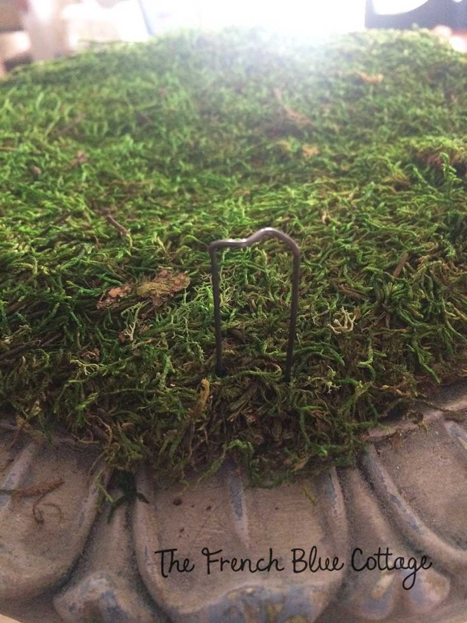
Where along the depth axis is the u-shaped wire pin, counting from the camera?
The distance from the camera to the u-shaped wire pin is 183 millimetres.
How wide is the u-shaped wire pin where the fingers would close on it?
The true width of the u-shaped wire pin is 19 millimetres.
